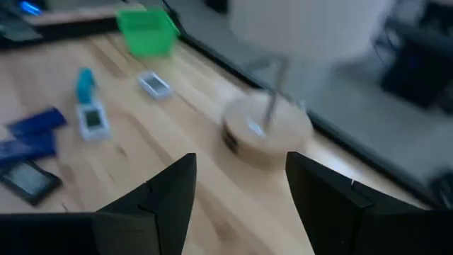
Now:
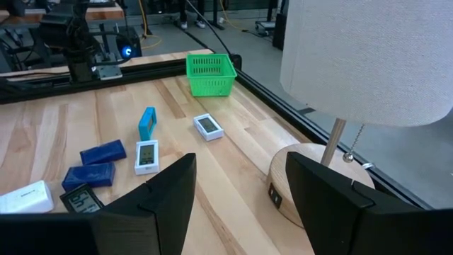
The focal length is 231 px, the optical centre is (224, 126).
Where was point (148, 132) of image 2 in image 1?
[88, 96]
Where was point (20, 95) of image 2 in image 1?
out of view
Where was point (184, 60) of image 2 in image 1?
[114, 17]
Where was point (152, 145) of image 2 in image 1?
[98, 110]
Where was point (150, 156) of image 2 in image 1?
[98, 121]
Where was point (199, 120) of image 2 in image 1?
[145, 81]
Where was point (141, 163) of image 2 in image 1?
[89, 129]
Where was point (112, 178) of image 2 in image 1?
[55, 146]
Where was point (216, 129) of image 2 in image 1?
[165, 88]
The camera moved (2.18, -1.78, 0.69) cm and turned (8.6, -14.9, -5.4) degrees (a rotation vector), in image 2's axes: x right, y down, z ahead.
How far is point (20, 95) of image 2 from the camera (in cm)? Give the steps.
In image 1: out of view, so can't triangulate
Estimated depth ≈ 49.7 cm
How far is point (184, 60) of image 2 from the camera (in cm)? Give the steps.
In image 1: (114, 17)
Lens distortion: small
Corrected for the turn = (114, 17) rotated by (-8.6, 14.9, 5.4) degrees = (192, 57)
Parallax in x = 192 − 184 = 8 px, too small to triangulate
Estimated depth ≈ 68.5 cm
